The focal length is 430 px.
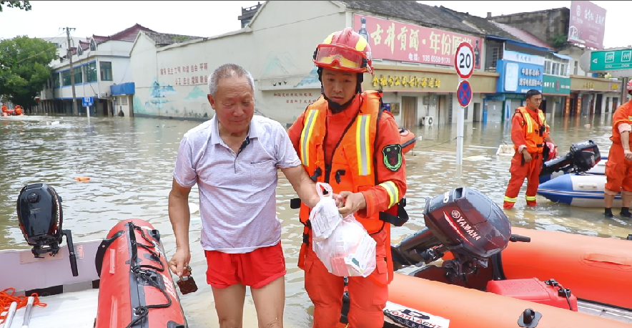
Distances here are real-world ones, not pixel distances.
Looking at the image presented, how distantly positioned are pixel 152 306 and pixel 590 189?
624 cm

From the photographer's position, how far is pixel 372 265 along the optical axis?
1.92 metres

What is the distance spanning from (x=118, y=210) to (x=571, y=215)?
6337 mm

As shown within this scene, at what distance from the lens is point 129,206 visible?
6215 mm

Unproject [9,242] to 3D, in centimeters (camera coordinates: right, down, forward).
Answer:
(-348, 89, 484)

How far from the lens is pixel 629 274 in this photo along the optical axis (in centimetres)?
288

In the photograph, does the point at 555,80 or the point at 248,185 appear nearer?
the point at 248,185

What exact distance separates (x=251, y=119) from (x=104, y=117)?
38328 millimetres

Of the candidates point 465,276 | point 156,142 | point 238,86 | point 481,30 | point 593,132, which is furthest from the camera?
point 481,30

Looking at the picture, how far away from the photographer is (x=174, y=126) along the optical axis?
74.9 ft

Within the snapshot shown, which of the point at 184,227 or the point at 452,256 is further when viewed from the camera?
the point at 452,256

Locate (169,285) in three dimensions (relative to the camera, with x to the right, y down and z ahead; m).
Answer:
(-0.85, 0.70, 2.47)

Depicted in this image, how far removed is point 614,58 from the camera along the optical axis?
10.0 metres

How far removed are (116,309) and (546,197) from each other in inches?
246

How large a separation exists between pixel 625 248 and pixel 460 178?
200 inches

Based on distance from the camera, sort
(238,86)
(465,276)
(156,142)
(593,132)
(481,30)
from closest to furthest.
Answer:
(238,86), (465,276), (156,142), (593,132), (481,30)

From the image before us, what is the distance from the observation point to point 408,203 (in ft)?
20.4

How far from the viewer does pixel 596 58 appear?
34.9 ft

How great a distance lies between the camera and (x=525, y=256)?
3223 millimetres

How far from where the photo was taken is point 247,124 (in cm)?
200

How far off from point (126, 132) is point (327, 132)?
60.7ft

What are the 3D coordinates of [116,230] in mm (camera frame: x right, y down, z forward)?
(-1474, 495, 3156)

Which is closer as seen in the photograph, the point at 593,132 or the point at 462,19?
the point at 593,132
